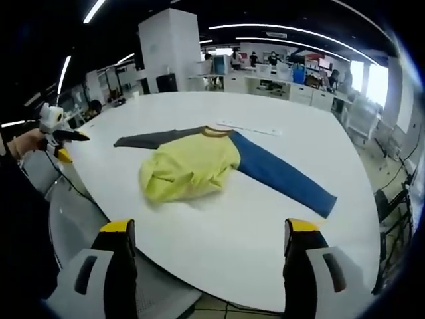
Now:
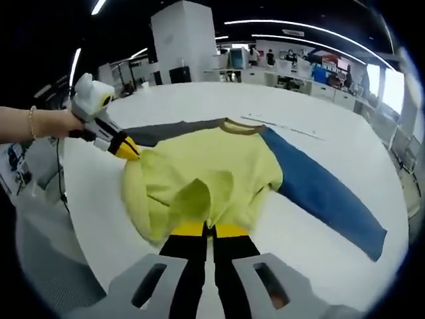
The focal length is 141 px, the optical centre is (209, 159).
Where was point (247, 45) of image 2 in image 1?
[231, 49]
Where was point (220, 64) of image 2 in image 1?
[204, 71]
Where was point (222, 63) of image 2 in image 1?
[206, 69]
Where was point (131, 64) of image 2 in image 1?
[117, 70]
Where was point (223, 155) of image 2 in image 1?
[203, 151]
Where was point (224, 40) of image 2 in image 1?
[209, 44]
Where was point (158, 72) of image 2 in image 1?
[145, 79]
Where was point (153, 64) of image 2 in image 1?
[140, 71]
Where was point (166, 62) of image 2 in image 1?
[152, 70]
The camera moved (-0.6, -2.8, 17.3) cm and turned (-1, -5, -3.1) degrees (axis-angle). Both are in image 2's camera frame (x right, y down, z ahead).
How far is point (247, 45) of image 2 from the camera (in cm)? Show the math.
Match in image 1: (231, 49)
Lens distortion: too large to triangulate
Estimated depth ≈ 357.8 cm
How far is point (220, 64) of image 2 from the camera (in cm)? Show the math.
Match in image 1: (204, 71)
Lens distortion: too large to triangulate
Estimated depth ≈ 218.9 cm
